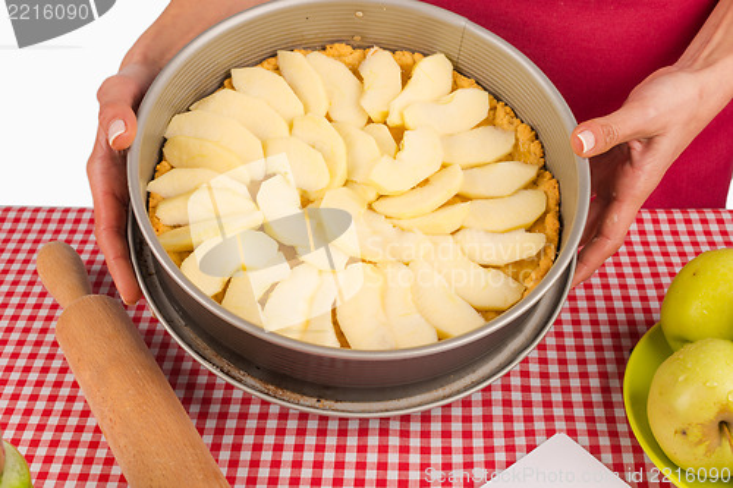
the thin apple slice at (208, 230)–the rolling pin handle at (62, 273) distance ... 0.097 m.
real distance the metal cake tin at (342, 396) to the apple pie at (356, 200) ... 0.128 m.
camera-to-thin apple slice at (208, 230) distance ... 0.677 m.
distance camera to the metal cake tin at (342, 396) ... 0.643 m.
